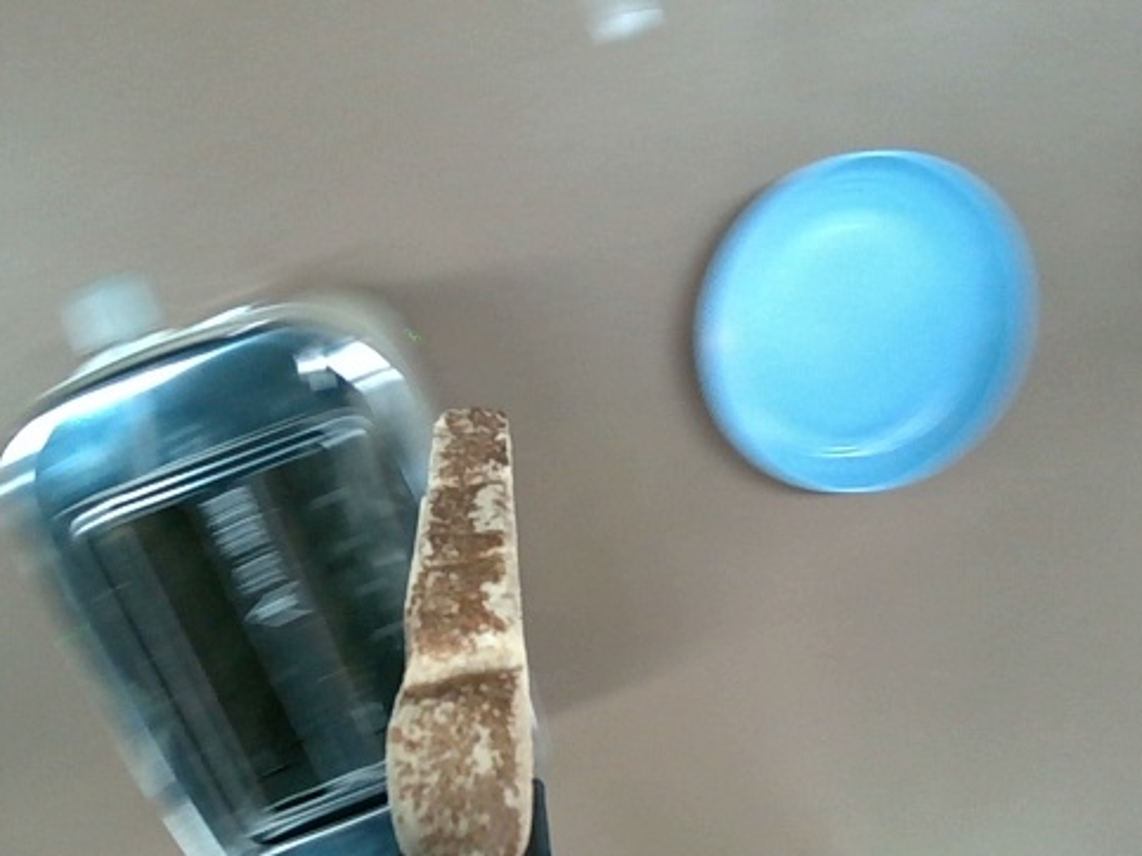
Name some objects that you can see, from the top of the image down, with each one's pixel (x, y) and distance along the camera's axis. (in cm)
1. white plastic piece: [114, 310]; 48.8 cm
2. blue plate: [868, 318]; 55.0 cm

